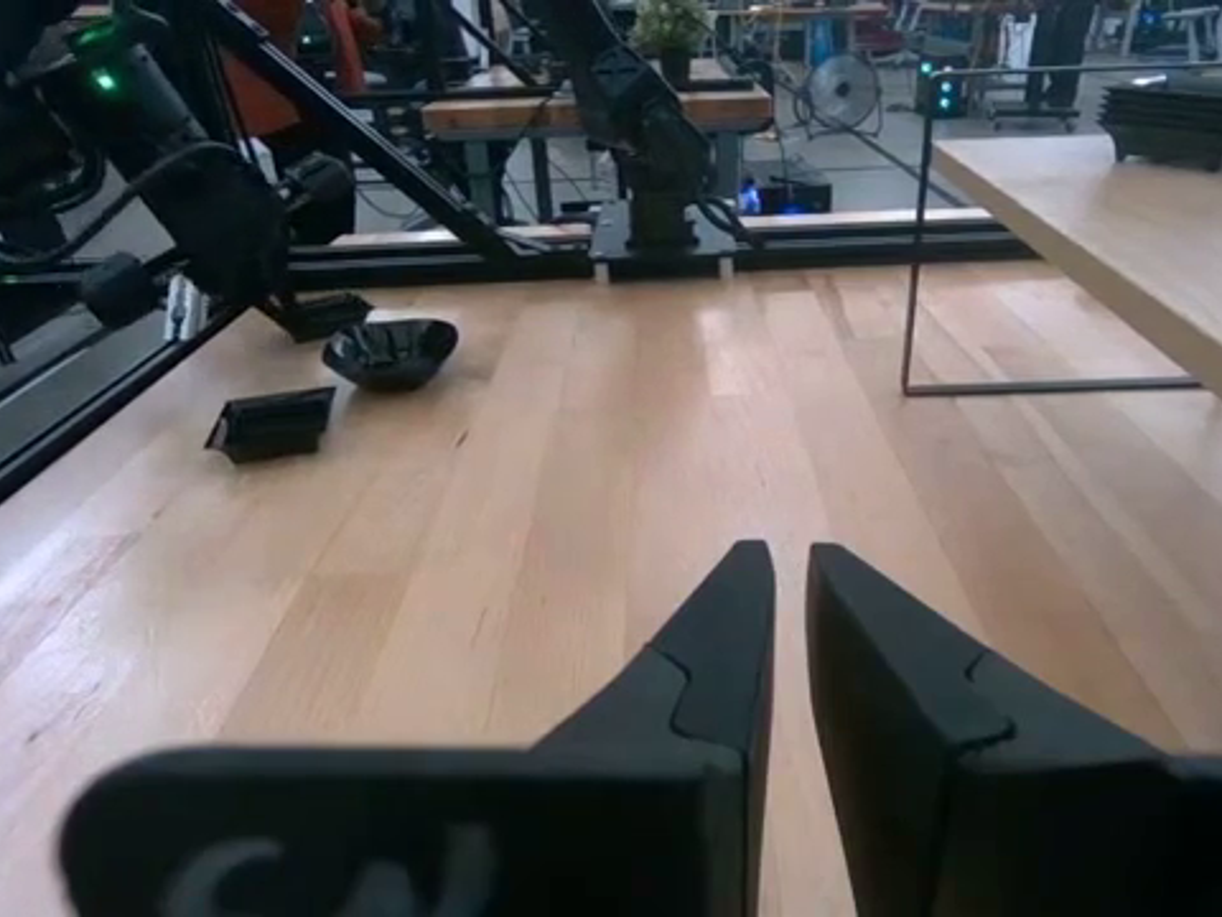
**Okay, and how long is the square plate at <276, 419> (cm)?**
6.8 cm.

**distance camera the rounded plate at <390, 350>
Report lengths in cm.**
56.8 cm.

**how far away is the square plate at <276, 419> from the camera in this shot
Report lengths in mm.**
494 mm.

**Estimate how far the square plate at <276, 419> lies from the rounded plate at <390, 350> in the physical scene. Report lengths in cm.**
9.9 cm.

